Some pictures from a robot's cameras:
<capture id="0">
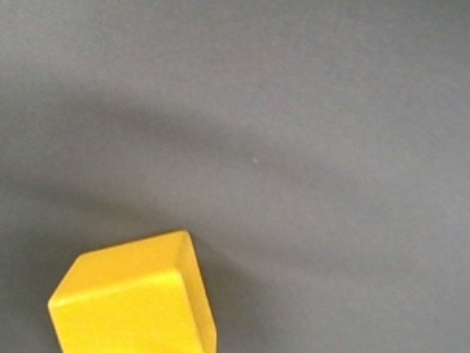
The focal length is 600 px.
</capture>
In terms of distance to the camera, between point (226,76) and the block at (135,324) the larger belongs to point (226,76).
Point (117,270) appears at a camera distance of 222 mm.
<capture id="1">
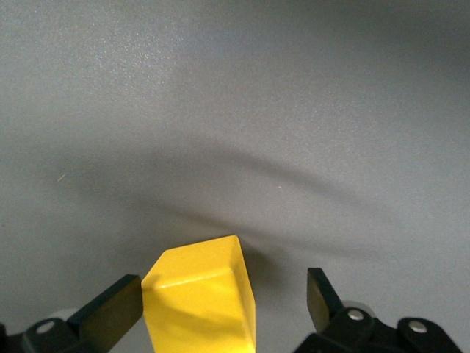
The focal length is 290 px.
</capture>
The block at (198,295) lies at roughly 133 mm from the camera.
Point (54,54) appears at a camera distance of 172 mm.
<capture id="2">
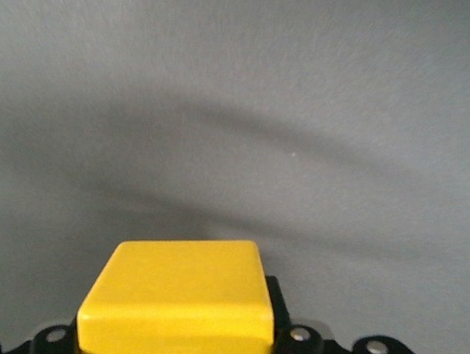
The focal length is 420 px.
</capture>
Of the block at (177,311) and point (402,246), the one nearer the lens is the block at (177,311).
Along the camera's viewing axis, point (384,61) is 179 mm out.
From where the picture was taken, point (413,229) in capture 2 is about 194 mm away.
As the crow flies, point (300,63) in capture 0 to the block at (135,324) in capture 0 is 121 mm.
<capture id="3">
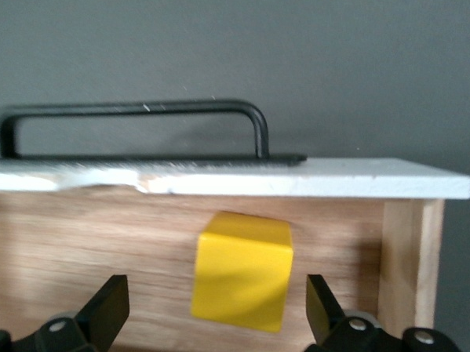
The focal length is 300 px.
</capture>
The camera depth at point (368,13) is 278 mm.
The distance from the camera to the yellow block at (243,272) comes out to 157 mm.
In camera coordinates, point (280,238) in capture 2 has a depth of 195 mm.
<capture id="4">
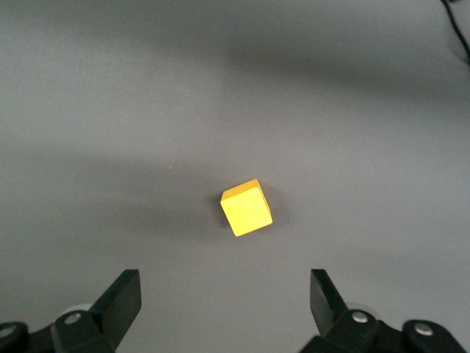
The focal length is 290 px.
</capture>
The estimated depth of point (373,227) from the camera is 405 mm.
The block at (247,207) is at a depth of 354 mm.
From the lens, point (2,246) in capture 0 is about 254 mm away.
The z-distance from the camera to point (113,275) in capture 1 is 188 mm.
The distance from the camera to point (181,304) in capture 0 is 206 mm.
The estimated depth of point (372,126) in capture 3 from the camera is 295 mm.
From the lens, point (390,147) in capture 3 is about 296 mm away.
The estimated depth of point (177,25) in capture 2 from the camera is 175 mm.
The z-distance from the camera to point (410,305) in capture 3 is 152 mm.
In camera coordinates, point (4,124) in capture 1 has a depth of 178 mm.
